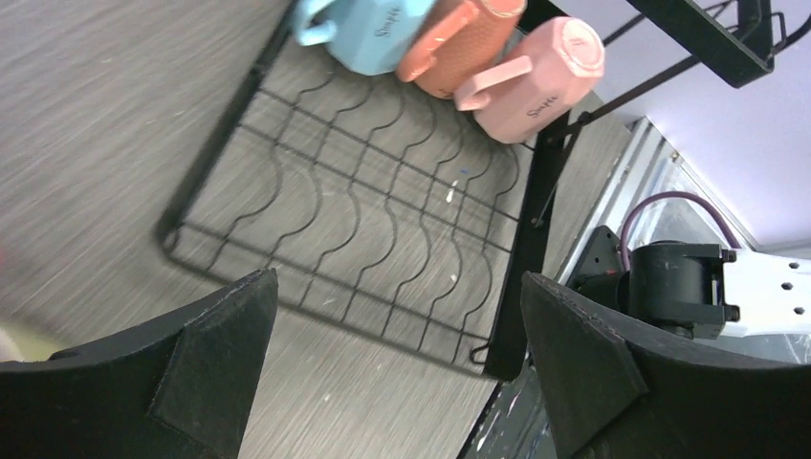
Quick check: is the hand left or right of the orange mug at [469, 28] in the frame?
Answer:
left
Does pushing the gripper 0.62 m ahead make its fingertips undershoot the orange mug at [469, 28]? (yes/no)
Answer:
no
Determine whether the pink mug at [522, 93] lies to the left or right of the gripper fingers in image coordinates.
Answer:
right
